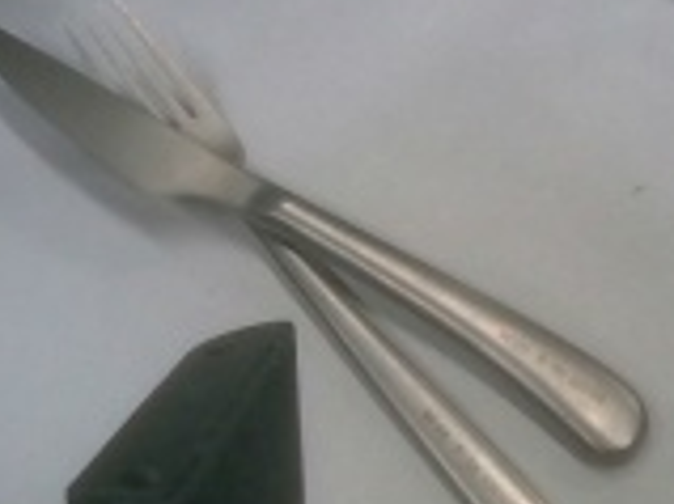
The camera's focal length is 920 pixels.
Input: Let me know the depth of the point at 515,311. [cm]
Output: I'd estimate 21.6cm.
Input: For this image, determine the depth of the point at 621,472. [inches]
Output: The depth is 7.5in.
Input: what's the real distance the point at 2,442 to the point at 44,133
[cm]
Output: ~10.0cm
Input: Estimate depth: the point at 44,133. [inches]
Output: Approximately 11.6in.
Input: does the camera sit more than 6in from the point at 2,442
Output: Yep
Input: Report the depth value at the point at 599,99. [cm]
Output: Maybe 24.7cm.
